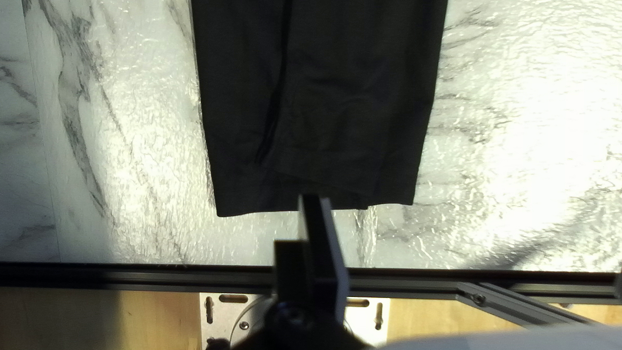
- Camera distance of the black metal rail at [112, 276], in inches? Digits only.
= 19.7
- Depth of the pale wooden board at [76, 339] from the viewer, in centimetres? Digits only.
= 53.8
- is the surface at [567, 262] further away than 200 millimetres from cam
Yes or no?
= yes
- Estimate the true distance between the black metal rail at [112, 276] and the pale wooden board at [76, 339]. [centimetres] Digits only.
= 10.1
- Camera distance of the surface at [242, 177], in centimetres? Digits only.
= 47.6
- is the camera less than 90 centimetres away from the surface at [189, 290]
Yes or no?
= yes
